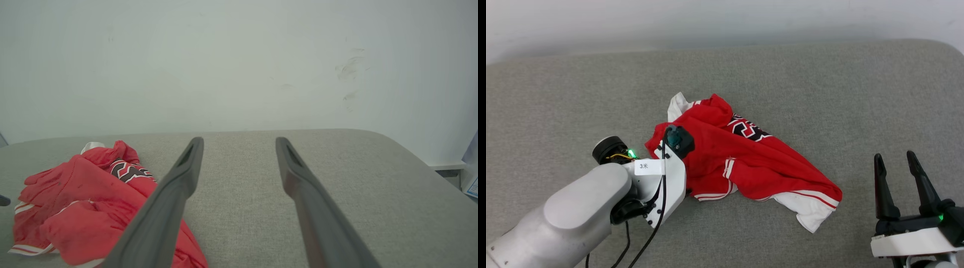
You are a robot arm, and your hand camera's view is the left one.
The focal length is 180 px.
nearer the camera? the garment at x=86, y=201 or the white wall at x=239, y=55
garment
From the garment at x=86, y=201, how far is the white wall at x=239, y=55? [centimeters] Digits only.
51.3
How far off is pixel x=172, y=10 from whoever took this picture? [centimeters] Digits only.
52.1
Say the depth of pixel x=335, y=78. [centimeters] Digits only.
57.9
